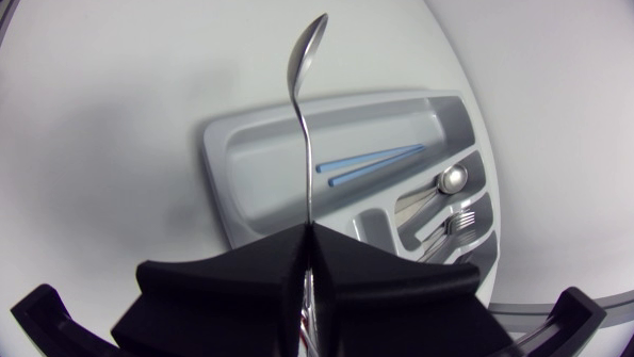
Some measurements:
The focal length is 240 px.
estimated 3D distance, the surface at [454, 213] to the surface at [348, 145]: 0.21 m.
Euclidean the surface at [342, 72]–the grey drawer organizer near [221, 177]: 0.19 m.
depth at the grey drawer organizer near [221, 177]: 0.14 m.
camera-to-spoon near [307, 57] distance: 0.10 m.
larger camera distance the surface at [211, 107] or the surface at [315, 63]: The surface at [315, 63].
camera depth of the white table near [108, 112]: 0.13 m.
